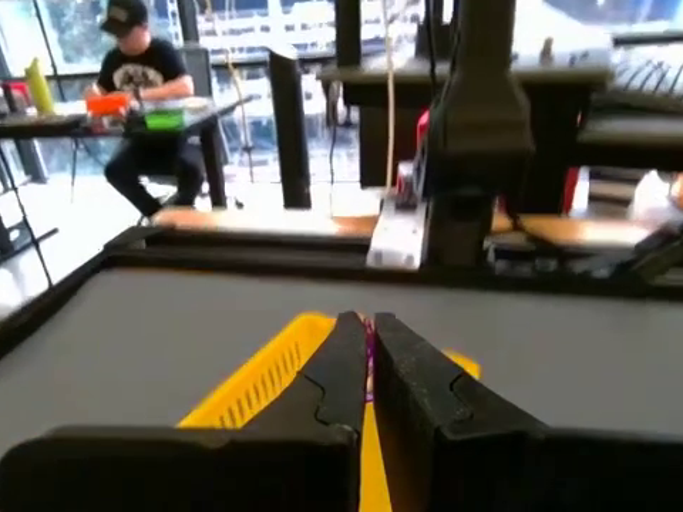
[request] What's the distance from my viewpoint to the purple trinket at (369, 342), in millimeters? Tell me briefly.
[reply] Depth: 91 mm.
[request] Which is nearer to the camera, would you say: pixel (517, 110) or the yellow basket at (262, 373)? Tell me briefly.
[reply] It's the yellow basket at (262, 373).
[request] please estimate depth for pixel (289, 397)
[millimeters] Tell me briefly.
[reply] Pixel (289, 397) sits about 66 mm away.
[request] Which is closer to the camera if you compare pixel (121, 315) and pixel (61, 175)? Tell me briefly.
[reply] Pixel (121, 315) is in front.
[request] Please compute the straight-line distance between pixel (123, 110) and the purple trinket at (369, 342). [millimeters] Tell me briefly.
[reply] My estimate is 2017 mm.
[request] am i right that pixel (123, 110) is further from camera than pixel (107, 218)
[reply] no
